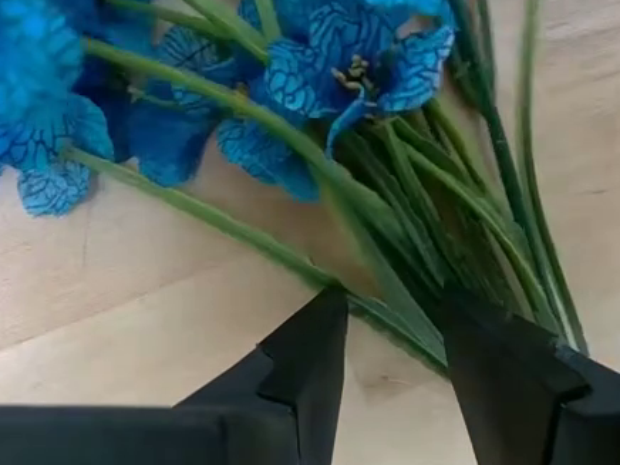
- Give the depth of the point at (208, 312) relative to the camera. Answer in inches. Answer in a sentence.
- Looking through the camera, the point at (208, 312) is about 4.0 inches away.
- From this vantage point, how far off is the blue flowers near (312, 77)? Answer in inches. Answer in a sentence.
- The blue flowers near (312, 77) are at a depth of 3.3 inches.
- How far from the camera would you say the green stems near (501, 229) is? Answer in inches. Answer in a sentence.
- The green stems near (501, 229) are at a depth of 4.1 inches.
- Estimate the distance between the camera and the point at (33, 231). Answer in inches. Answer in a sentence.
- The point at (33, 231) sits 3.7 inches from the camera.
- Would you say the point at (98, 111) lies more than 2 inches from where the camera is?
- yes
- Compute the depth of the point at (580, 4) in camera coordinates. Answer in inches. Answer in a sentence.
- The point at (580, 4) is at a depth of 4.0 inches.
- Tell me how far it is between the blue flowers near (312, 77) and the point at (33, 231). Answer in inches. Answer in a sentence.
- The point at (33, 231) lies at a distance from the blue flowers near (312, 77) of about 2.5 inches.
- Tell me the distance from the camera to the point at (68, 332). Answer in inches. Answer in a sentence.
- The point at (68, 332) appears at a camera distance of 3.9 inches.
